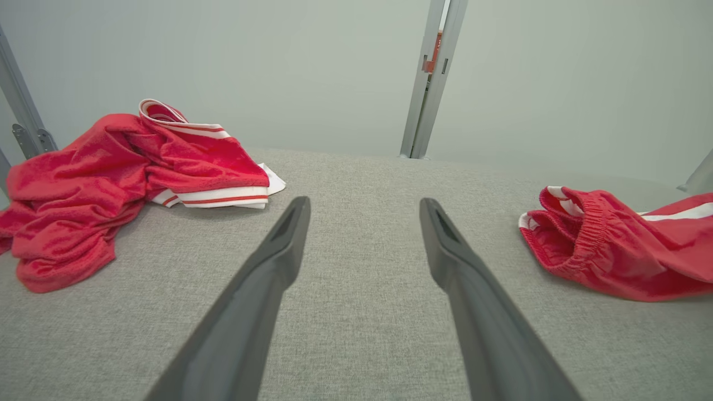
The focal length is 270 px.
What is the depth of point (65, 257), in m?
0.202
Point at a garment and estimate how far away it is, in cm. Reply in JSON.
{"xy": [635, 255], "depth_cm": 21.8}
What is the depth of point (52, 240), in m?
0.202
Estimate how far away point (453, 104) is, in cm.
71.7
